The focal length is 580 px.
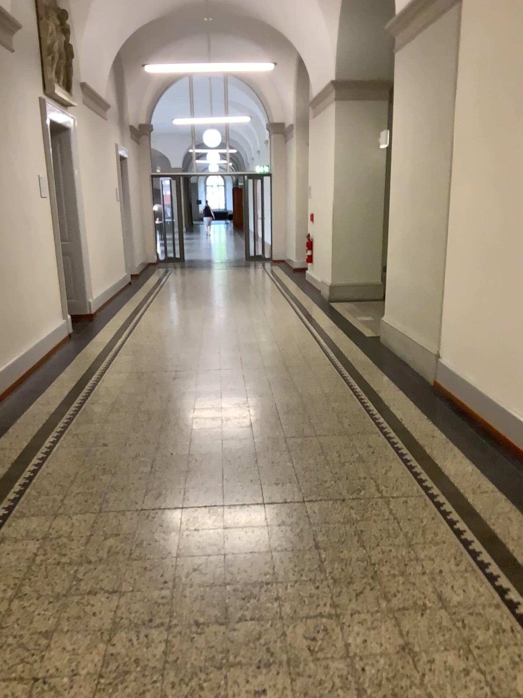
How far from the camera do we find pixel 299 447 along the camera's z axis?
3.52 metres

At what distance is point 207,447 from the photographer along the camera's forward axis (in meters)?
3.54

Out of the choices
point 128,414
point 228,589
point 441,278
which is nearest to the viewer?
point 228,589

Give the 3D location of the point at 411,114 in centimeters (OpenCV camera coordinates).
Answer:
(118, -185, 458)

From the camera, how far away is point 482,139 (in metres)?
3.65

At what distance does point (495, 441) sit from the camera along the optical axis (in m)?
3.56

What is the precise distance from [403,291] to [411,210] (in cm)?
70

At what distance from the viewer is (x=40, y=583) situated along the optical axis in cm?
228

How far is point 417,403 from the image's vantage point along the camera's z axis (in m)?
4.17

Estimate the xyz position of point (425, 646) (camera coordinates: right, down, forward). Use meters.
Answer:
(0.55, 1.01, 1.93)

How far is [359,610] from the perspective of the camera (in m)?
2.10

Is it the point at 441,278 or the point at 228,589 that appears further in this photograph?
the point at 441,278

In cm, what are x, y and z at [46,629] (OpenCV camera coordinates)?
(-76, 100, 203)

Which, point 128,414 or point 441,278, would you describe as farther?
point 441,278

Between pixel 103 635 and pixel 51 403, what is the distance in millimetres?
2593

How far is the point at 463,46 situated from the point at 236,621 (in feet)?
12.1

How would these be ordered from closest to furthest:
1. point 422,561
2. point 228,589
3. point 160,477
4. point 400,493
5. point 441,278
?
point 228,589 < point 422,561 < point 400,493 < point 160,477 < point 441,278

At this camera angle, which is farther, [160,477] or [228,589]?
[160,477]

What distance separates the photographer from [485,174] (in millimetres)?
3656

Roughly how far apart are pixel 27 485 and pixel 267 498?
1.28 m

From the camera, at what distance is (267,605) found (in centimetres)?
214

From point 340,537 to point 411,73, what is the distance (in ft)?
12.1

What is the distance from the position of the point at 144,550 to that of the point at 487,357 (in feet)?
8.26
